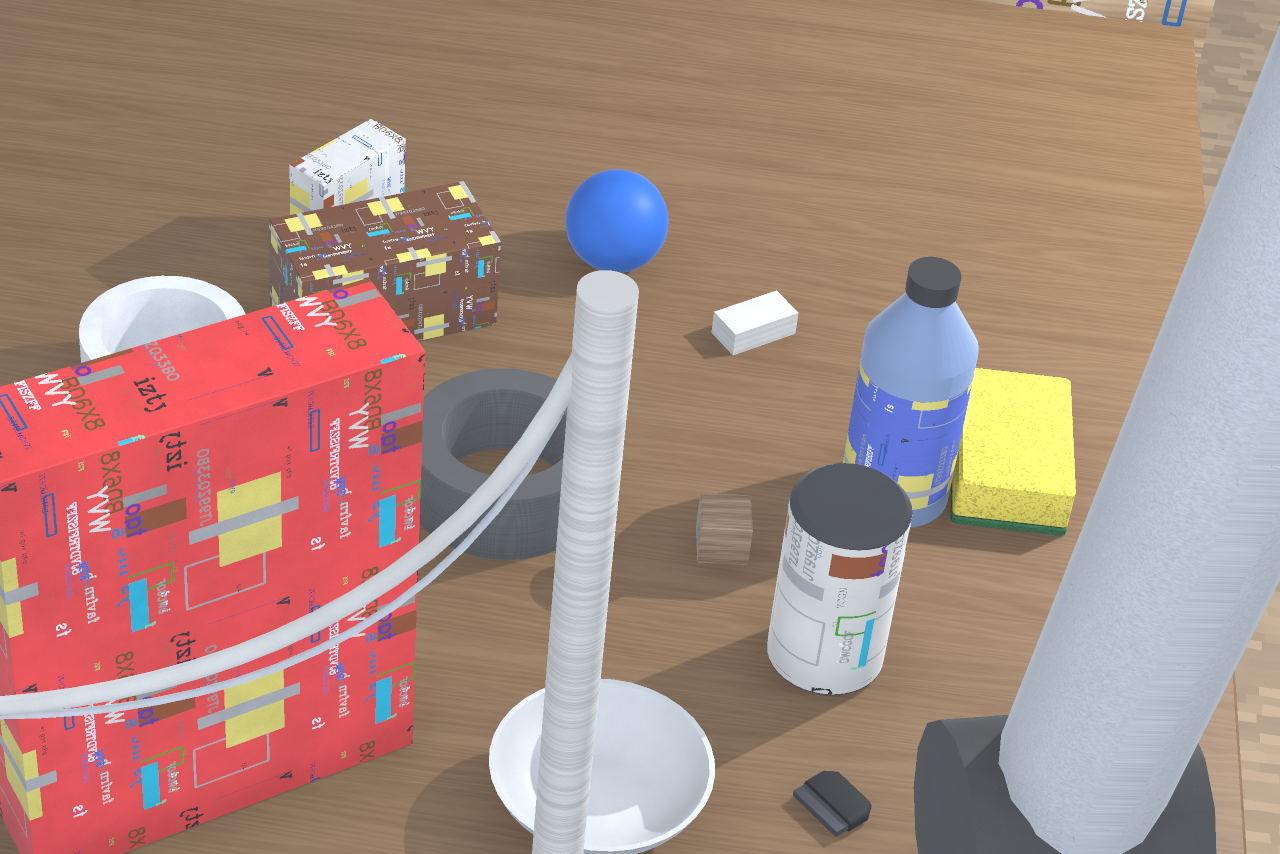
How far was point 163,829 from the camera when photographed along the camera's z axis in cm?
141.3

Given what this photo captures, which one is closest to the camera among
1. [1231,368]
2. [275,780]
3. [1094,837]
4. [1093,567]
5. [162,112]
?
[1231,368]

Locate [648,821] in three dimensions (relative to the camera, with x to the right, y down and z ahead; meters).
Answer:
(0.004, 0.207, 1.446)

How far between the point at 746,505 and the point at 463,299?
24.6 cm

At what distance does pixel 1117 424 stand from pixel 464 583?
1.425 ft

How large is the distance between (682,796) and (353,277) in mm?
410

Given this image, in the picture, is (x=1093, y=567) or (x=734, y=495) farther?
(x=734, y=495)

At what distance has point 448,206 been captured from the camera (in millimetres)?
1719

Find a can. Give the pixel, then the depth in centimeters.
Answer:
[838, 578], 146.2 centimeters

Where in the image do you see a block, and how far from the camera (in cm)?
[754, 322], 173.7 cm

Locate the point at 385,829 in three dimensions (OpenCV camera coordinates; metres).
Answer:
(-0.133, 0.210, 1.433)

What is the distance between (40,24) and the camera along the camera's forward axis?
6.395 feet

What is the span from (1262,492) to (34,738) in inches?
24.06

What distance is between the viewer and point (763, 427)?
169.0cm

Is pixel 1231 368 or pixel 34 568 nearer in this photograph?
pixel 1231 368

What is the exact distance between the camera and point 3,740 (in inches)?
53.26

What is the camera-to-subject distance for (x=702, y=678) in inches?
60.24

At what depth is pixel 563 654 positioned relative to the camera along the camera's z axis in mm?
1181

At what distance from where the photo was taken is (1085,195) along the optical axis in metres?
1.894
